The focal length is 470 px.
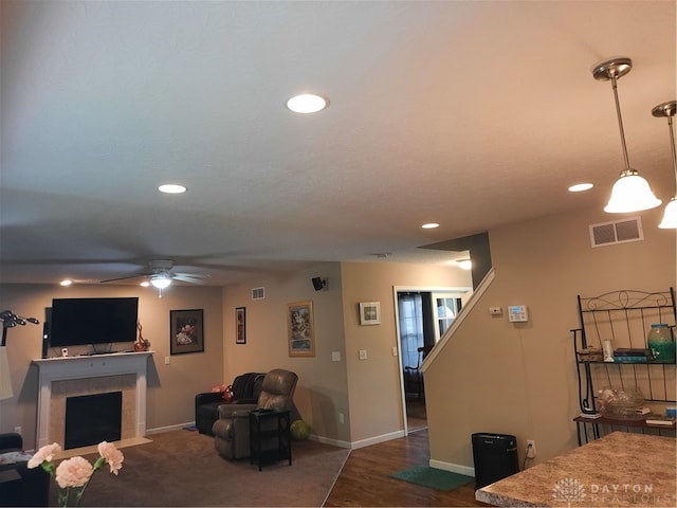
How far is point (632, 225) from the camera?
356 centimetres

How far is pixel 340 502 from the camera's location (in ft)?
13.3

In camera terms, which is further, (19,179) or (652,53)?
(19,179)

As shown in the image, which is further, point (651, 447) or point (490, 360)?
point (490, 360)

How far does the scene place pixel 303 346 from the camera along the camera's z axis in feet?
21.8

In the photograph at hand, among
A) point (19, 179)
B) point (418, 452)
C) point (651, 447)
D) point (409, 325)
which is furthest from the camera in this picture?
point (409, 325)

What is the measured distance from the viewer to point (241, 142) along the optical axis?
2.12m

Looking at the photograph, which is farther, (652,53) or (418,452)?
(418,452)

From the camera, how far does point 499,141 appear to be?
2.27m

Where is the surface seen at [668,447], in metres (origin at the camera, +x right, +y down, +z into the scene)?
(1.43, 0.84, 2.04)

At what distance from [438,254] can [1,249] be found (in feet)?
15.5

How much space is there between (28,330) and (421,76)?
277 inches

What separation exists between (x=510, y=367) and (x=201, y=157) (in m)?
3.30

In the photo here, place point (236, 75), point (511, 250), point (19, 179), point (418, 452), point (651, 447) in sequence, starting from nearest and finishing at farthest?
point (236, 75) < point (651, 447) < point (19, 179) < point (511, 250) < point (418, 452)

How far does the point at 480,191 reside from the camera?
311cm

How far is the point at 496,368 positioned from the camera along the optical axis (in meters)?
4.32

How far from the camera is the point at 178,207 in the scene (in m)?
3.15

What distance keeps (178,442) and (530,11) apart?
6.84 m

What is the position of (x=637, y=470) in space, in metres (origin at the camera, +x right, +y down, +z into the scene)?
(1.13, 0.82, 1.78)

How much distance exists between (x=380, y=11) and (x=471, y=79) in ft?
1.77

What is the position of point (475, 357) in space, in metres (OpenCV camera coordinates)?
(1.31, 0.99, 4.49)

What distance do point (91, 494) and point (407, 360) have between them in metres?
5.41

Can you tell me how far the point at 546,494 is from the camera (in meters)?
1.60
